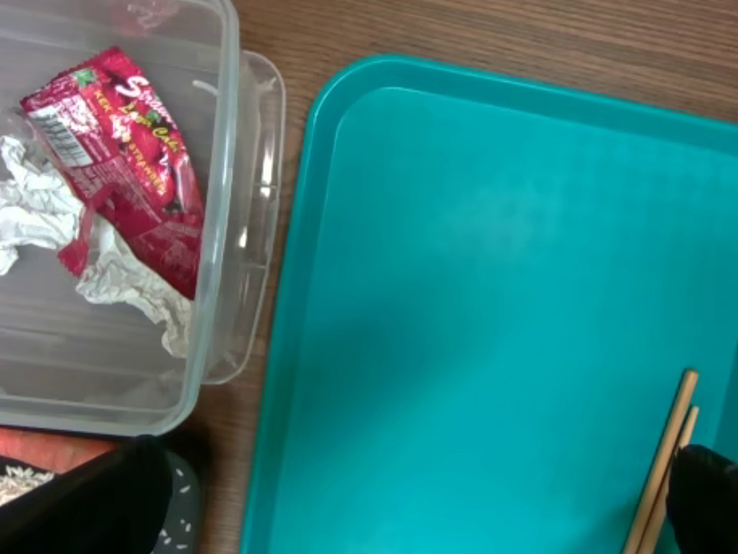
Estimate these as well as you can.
Depth reading at the spot at (296,356)? I need it in cm. No need to be exact. Tell me briefly.
Close to 32 centimetres.
Estimate the true distance between the spot at (296,356) and the spot at (338,217). I need it in cm. No need to be exact. Tell me briefly.
Around 9 centimetres, point to point.
What's the 3D distance the spot at (149,349) to the spot at (112,461)? I need it in cm. No need to be exact. Tell me briefly.
~25 centimetres
Give an estimate of the distance between the spot at (583,285) and the spot at (196,417). I need it in cm. No need to be exact. Tell me briefly.
Approximately 25 centimetres.
